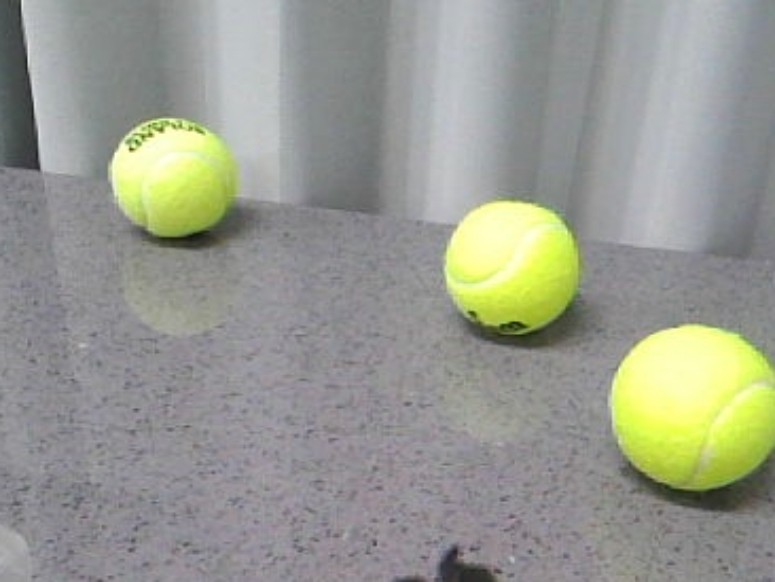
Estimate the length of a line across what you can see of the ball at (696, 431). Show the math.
Physical size ≈ 6.4 cm
Opposite edges: (696, 326), (696, 489)
Size in pixels = 489 - 326 = 163 px
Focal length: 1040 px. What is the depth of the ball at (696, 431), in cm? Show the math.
Depth = focal length * physical size / size in pixels = 1040 * 6.4 / 163 = 40.8 cm
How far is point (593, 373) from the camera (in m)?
0.504
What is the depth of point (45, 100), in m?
0.666
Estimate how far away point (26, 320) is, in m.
0.515
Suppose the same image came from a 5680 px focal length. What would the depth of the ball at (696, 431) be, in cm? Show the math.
Depth = focal length * physical size / size in pixels = 5680 * 6.4 / 163 = 223.0 cm
